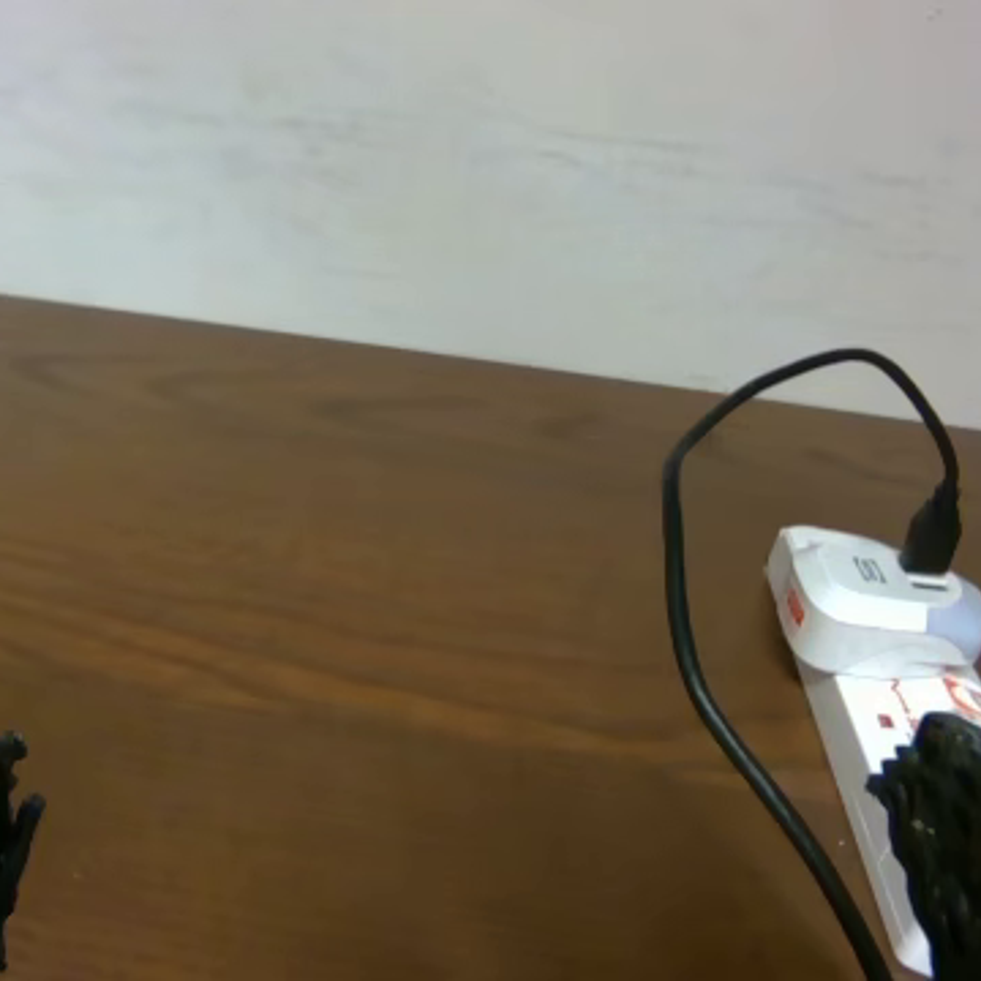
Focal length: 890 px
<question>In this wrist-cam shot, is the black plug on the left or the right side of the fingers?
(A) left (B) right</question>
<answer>B</answer>
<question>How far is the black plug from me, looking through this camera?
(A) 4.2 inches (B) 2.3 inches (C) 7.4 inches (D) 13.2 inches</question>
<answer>D</answer>
